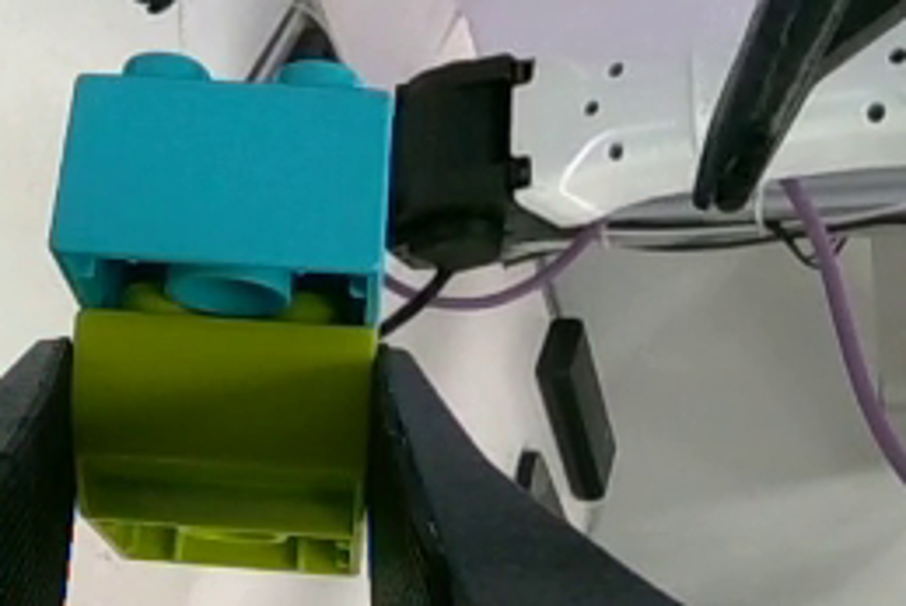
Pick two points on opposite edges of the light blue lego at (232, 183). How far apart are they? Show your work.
Real span ≈ 3.1 cm
Endpoints: (57, 183), (386, 183)
Span in the image = 386 - 57 = 329 px
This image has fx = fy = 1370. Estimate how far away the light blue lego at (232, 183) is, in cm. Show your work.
Depth = focal length · real span / span in the image = 1370 · 3.1 / 329 = 12.9 cm
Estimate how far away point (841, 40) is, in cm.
15.1
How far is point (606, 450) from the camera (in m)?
1.120
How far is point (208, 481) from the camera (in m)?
0.145
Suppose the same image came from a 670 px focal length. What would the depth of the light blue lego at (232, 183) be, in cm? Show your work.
Depth = focal length · real span / span in the image = 670 · 3.1 / 329 = 6.3 cm
